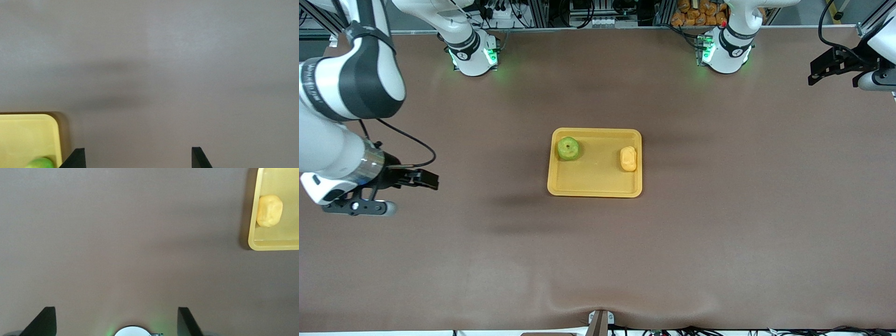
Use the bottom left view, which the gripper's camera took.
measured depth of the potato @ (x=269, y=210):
56.2cm
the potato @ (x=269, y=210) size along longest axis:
9.1cm
